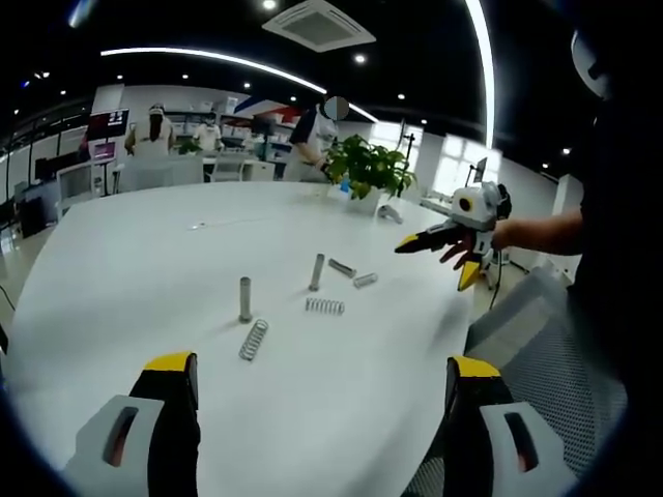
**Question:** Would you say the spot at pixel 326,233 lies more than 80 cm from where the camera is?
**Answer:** No

